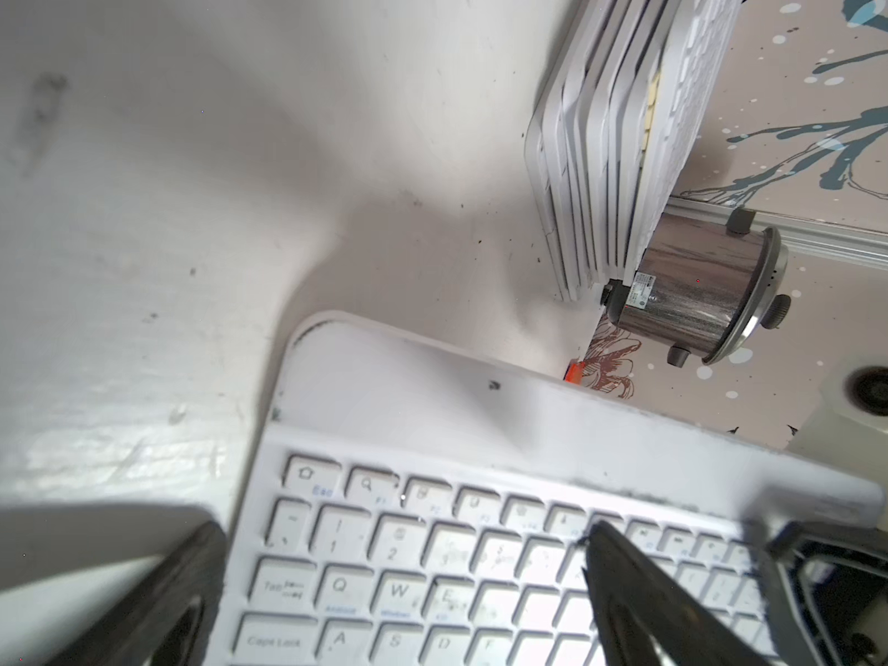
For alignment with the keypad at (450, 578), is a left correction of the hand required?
No.
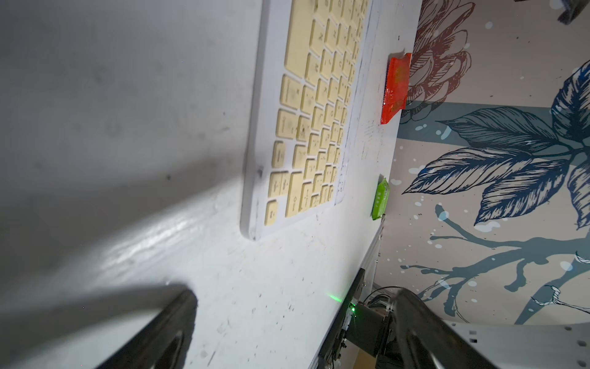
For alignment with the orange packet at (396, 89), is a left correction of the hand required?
No.
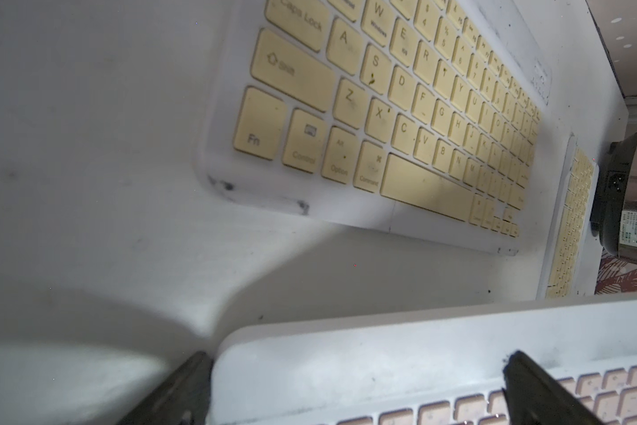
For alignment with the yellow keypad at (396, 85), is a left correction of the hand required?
No.
